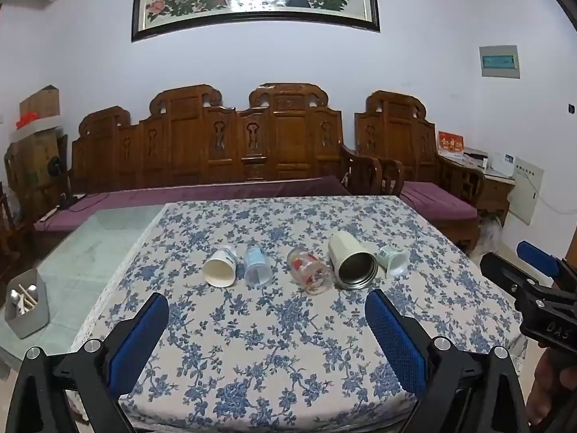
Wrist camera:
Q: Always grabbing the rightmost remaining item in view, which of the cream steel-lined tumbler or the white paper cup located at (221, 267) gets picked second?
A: The white paper cup
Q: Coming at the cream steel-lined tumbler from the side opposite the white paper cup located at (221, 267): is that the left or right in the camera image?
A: Right
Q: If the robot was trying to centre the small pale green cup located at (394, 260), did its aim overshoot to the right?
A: No
